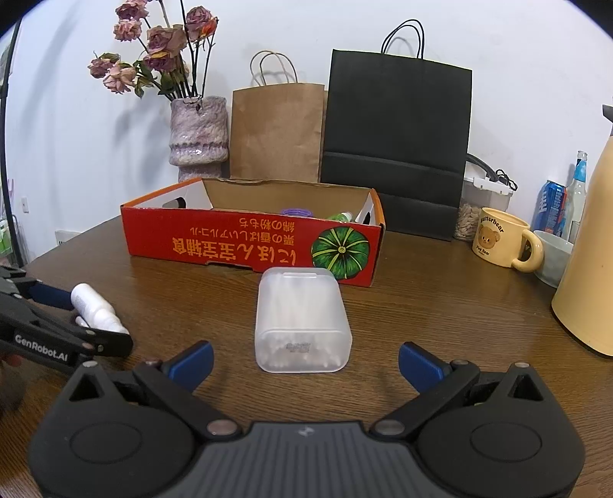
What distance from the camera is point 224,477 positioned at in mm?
40

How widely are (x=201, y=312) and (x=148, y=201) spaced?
22.7 cm

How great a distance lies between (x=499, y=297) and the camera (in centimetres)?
30.1

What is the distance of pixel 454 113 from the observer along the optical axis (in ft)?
1.239

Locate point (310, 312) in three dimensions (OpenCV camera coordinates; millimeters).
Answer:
(2, 24, 190)

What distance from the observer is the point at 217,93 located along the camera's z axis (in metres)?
0.550

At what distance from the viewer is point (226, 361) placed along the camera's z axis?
0.196 m

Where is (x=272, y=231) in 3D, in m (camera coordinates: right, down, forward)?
(-0.036, -0.047, 0.289)

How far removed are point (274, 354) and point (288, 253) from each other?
0.141 m

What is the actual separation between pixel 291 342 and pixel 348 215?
35.1 cm

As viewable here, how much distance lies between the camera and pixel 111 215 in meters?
0.782

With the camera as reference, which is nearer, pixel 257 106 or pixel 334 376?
pixel 334 376

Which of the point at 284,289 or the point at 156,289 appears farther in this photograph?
the point at 156,289

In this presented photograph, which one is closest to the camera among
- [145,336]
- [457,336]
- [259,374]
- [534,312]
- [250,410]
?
[250,410]

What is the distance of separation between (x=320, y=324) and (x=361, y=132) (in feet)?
1.274

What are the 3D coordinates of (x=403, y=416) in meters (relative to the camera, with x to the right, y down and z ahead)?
(0.023, 0.034, 0.060)

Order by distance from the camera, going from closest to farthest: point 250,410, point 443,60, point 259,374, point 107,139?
1. point 250,410
2. point 259,374
3. point 443,60
4. point 107,139

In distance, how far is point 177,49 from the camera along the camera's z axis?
358 mm

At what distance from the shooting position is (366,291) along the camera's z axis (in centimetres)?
29.7

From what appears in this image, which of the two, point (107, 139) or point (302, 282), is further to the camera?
point (107, 139)

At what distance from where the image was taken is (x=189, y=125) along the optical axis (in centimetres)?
47.7

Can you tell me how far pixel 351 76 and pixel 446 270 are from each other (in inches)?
14.12

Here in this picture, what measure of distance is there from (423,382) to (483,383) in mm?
32
